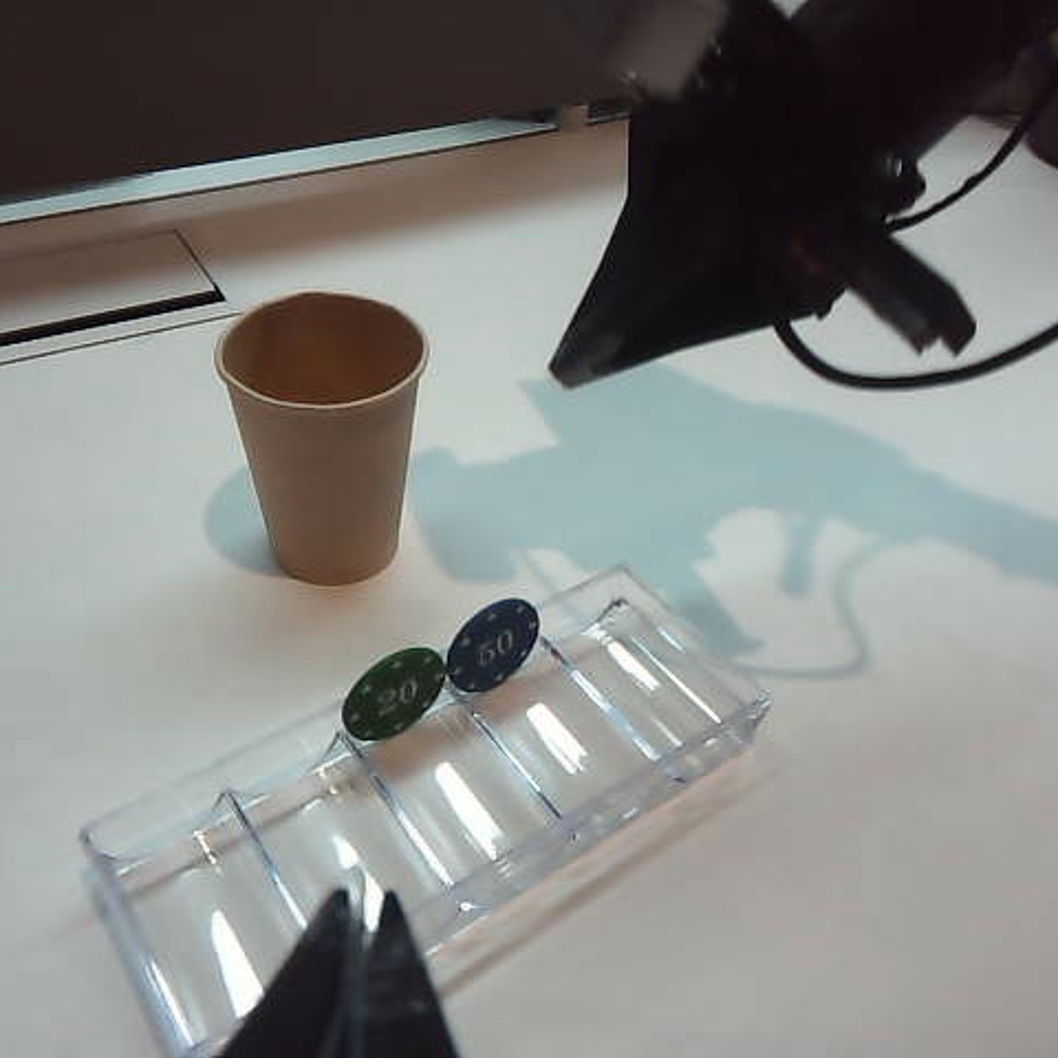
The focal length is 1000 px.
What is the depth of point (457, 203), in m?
0.65
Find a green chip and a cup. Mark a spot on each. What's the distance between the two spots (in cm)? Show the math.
Green chip: at (402, 684), depth ≈ 31.8 cm
Cup: at (318, 369), depth ≈ 38.7 cm
Difference across the image ≈ 11.7 cm
Depth difference = 38.7 - 31.8 = 6.9 cm
Total distance = √(difference across the image² + depth difference²) = √(11.7² + 6.9²) = 13.6 cm
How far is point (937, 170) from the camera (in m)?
0.72
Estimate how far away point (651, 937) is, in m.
0.28
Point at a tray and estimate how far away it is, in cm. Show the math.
Position in the image: (470, 810)
Edges: (129, 968), (741, 674)
Size in pixels = √((741 - 129)² + (968 - 674)²) = 679 px
True size ≈ 22.0 cm
Depth = focal length · true size / size in pixels = 1000 · 22.0 / 679 = 32.4 cm
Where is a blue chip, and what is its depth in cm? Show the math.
Position in the image: (490, 649)
Edges: (454, 683), (530, 606)
Size in pixels = √((530 - 454)² + (683 - 606)²) = 108 px
True size ≈ 3.6 cm
Depth = focal length · true size / size in pixels = 1000 · 3.6 / 108 = 33.3 cm
